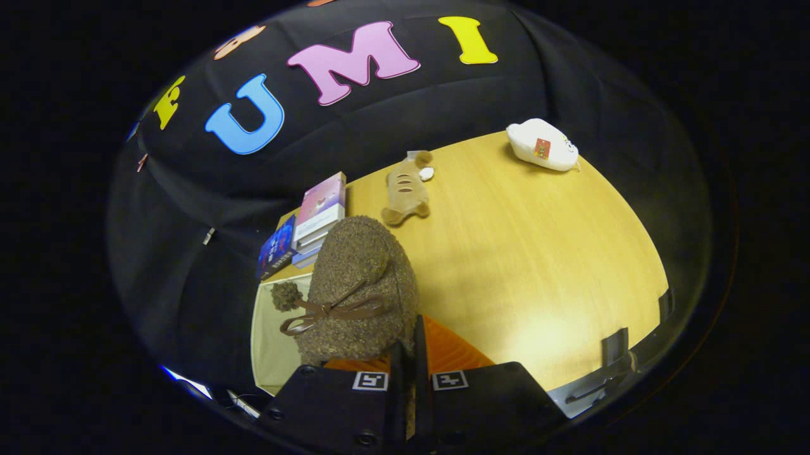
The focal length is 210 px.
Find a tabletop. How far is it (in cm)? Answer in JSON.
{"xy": [543, 272], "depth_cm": 31.4}
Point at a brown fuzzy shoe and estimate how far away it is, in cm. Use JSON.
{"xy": [361, 291], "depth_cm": 11.5}
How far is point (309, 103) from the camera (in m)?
0.476
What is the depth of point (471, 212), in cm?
46.1
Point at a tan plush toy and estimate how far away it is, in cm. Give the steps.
Pixel: (406, 190)
Edge pixels: (387, 187), (426, 190)
Apparent size = sqrt((426 - 387)**2 + (190 - 187)**2) = 39 px
Actual size ~ 9.9 cm
Distance from the camera = focal length * actual size / apparent size = 210 * 9.9 / 39 = 53.3 cm
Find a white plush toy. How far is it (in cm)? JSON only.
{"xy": [543, 145], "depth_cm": 34.9}
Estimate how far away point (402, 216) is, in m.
0.486
